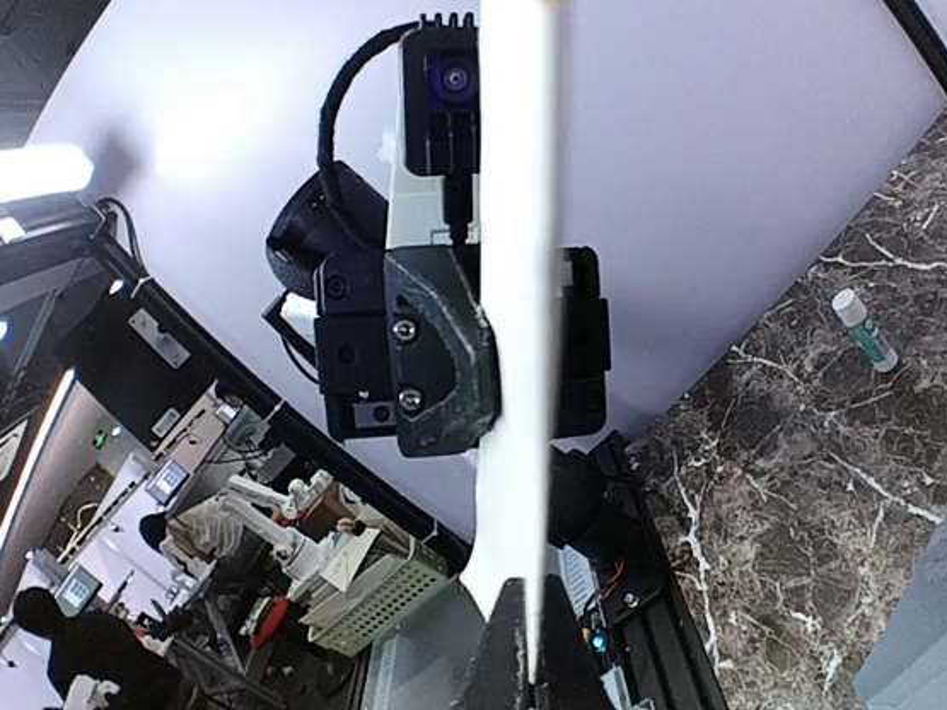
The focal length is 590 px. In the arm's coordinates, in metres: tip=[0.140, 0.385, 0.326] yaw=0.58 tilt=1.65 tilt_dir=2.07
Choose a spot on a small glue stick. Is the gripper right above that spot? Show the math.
Small glue stick: pixel (847, 304)
Going straight down, the gripper lands: below the image
Offset right in the image: about 0.143 m
Offset up in the image: about 0.348 m
Image right, in the arm's axes = (cos(yaw), sin(yaw)) = (cos(0.58), sin(0.58)) = (0.836, 0.548)
Image up, in the arm's axes = (-sin(yaw), cos(yaw)) = (-0.548, 0.836)
Move = offset right * image right + offset up * image up = 0.143 * (0.836, 0.548) + 0.348 * (-0.548, 0.836) = (-0.071, 0.369) m
Target = tip + move = (0.140, 0.385) + (-0.071, 0.369) = (0.069, 0.754) m
Length of the move = sqrt((-0.071)^2 + 0.369^2) = 0.376 m
Lined up (within 0.02 m)? 0.376 >= 0.02, so no
